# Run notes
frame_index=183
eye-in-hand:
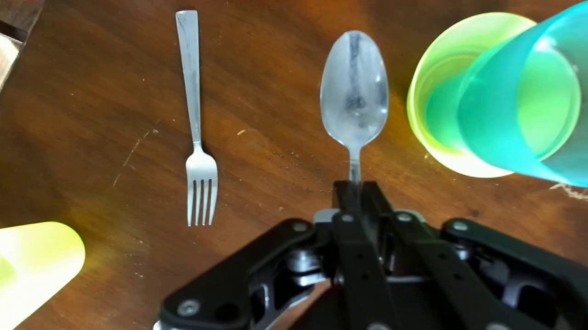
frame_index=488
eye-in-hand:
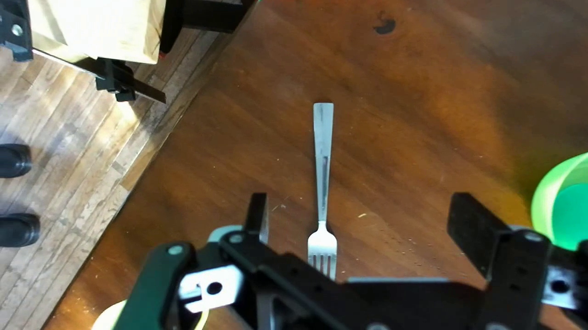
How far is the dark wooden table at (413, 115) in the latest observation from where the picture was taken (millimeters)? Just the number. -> 310
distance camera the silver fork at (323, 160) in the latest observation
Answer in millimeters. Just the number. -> 319
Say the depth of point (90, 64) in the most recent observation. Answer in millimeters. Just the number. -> 375
